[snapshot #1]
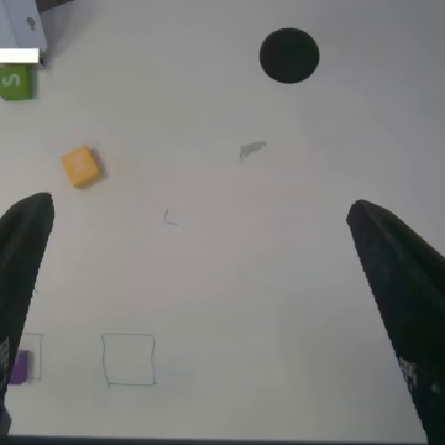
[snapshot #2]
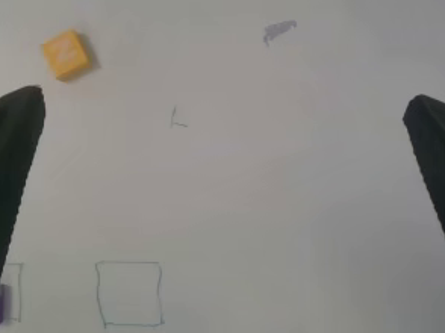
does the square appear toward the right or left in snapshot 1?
left

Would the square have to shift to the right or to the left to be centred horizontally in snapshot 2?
right

